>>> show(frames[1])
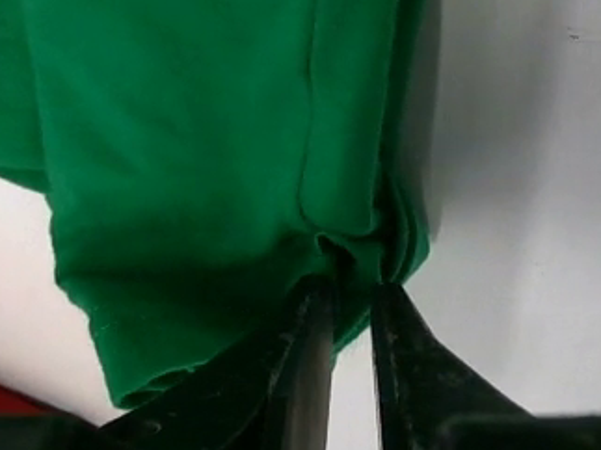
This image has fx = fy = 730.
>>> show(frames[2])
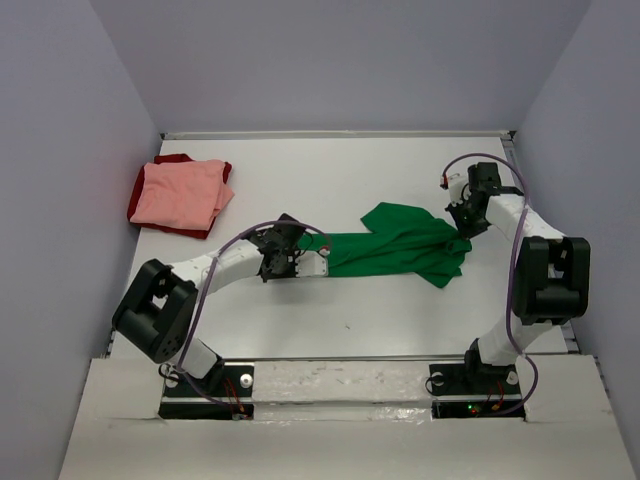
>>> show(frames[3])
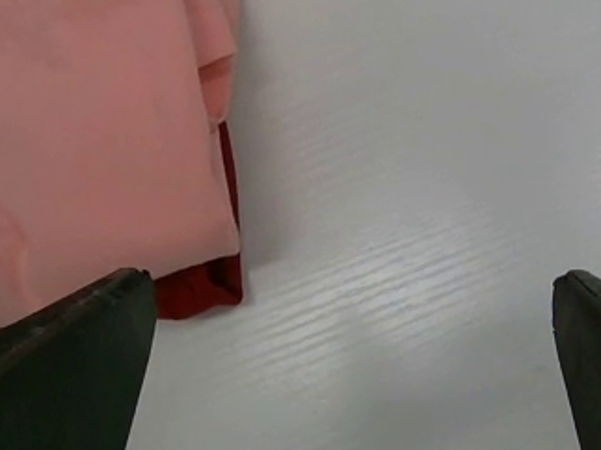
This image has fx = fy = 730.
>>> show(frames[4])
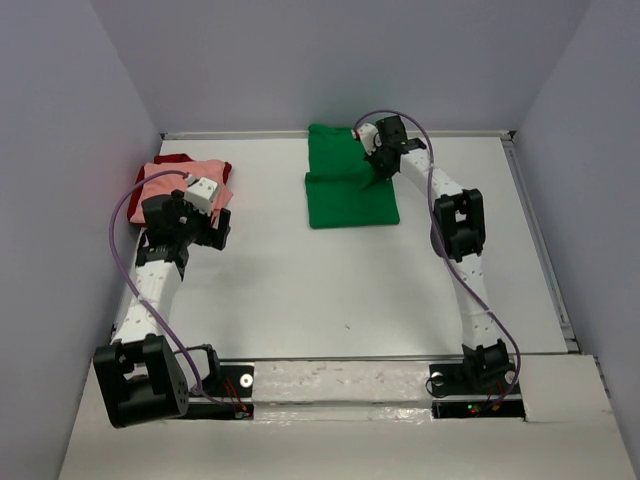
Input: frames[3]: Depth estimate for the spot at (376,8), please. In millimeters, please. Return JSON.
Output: {"answer_mm": 296}
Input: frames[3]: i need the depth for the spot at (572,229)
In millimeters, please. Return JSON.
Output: {"answer_mm": 267}
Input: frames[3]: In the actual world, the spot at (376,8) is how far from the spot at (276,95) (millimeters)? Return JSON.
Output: {"answer_mm": 55}
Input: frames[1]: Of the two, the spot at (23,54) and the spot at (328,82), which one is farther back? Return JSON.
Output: {"answer": "spot at (23,54)"}
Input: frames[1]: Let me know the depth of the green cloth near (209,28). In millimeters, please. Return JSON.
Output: {"answer_mm": 123}
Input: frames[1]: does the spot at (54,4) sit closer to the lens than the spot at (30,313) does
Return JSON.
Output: {"answer": true}
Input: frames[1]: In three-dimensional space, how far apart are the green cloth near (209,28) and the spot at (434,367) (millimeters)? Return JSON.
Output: {"answer_mm": 68}
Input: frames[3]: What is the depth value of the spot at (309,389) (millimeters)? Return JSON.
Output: {"answer_mm": 280}
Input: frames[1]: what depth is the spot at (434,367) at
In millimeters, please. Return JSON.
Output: {"answer_mm": 91}
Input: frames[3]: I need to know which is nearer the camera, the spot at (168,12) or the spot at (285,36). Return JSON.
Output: {"answer": "spot at (168,12)"}
